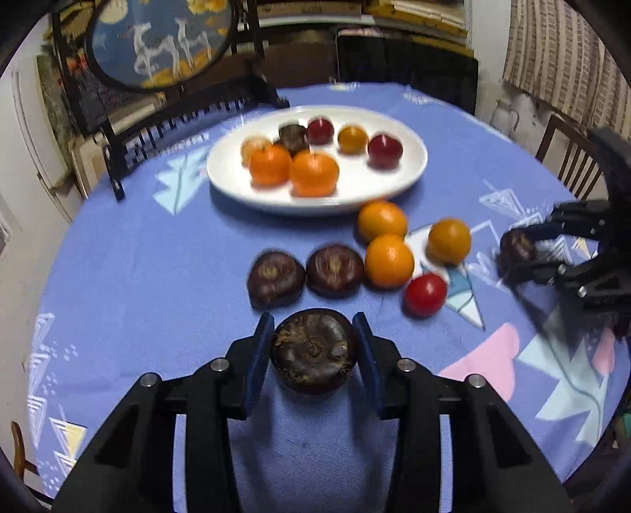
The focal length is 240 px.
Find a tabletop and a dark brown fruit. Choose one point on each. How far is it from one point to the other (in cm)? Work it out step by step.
Tabletop: at (118, 245), depth ≈ 21.9 cm
Dark brown fruit: at (314, 351), depth ≈ 9.8 cm
Gap in the image plane ≈ 23.5 cm
Depth gap = 21.9 − 9.8 = 12.1 cm
Straight-line distance = √(gap in the image plane² + depth gap²) = √(23.5² + 12.1²) = 26.4 cm
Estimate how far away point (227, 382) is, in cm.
7.1
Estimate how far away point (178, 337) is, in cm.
15.0
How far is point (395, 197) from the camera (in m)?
0.231
